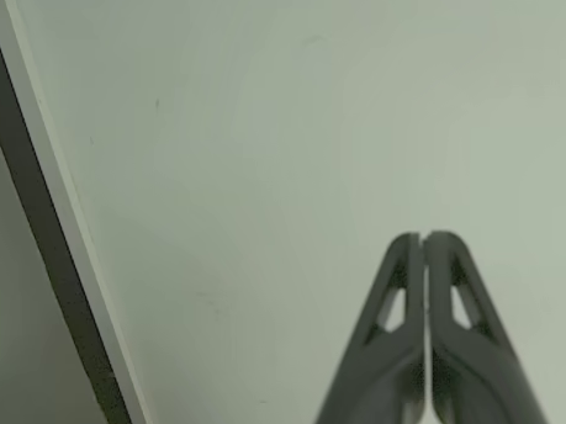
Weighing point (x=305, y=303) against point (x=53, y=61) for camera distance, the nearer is point (x=53, y=61).
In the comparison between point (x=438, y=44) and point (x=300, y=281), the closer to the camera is point (x=438, y=44).
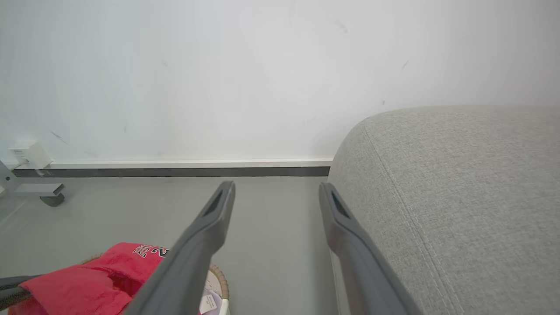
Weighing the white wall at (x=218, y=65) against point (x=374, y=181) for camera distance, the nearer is point (x=374, y=181).
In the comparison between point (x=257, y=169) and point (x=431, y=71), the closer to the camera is point (x=431, y=71).
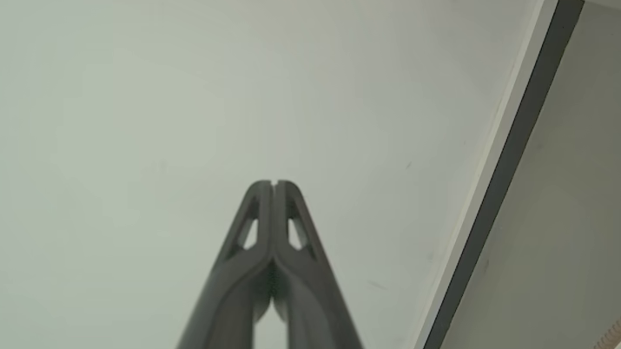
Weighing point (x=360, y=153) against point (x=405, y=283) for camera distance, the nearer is point (x=360, y=153).
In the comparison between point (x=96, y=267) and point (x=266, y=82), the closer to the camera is point (x=266, y=82).
